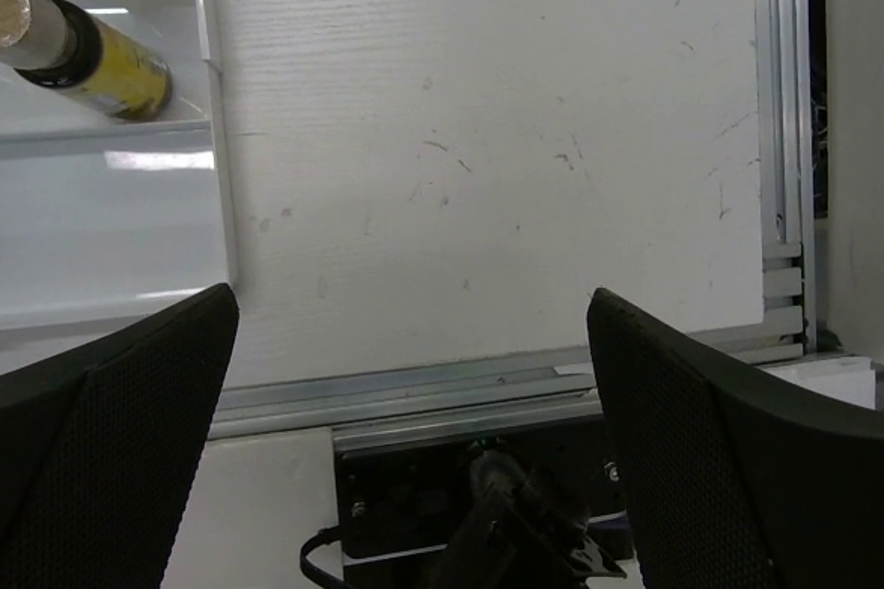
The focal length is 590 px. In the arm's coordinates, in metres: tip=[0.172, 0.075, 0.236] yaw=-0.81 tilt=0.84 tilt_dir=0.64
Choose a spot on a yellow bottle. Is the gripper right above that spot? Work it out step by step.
Yellow bottle: pixel (74, 54)
Spot straight below the gripper: (375, 241)
Offset right in the image ~ -0.123 m
Offset up in the image ~ 0.081 m
Image right, in the arm's axes = (cos(yaw), sin(yaw)) = (cos(-0.81), sin(-0.81)) = (0.689, -0.724)
Image up, in the arm's axes = (-sin(yaw), cos(yaw)) = (0.724, 0.689)
Move = offset right * image right + offset up * image up = -0.123 * (0.689, -0.724) + 0.081 * (0.724, 0.689) = (-0.026, 0.145) m
Target = tip + move = (0.172, 0.075) + (-0.026, 0.145) = (0.146, 0.220) m
Length of the move = sqrt((-0.026)**2 + 0.145**2) = 0.147 m
Lined up (within 0.02 m)? 0.147 >= 0.02, so no
